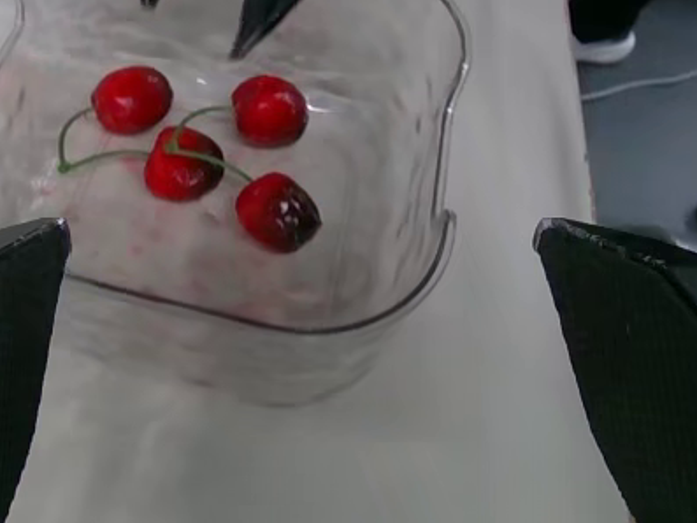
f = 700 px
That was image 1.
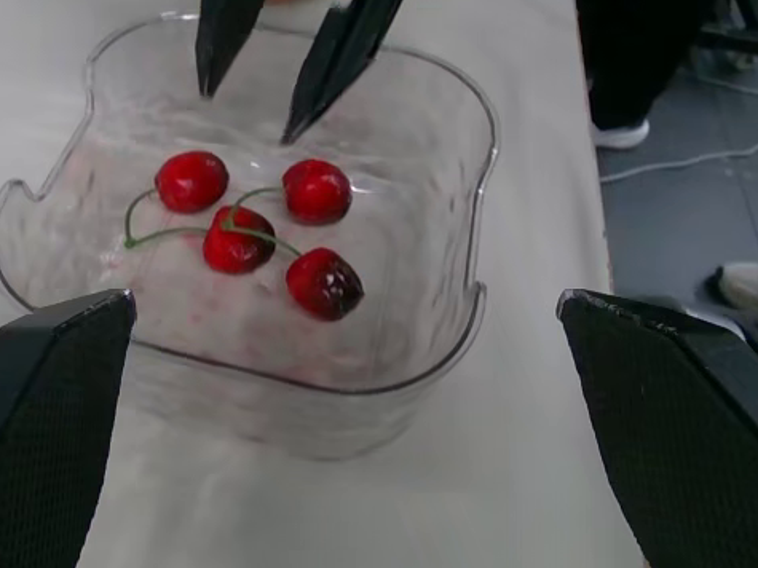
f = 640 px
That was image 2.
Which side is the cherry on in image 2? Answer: left
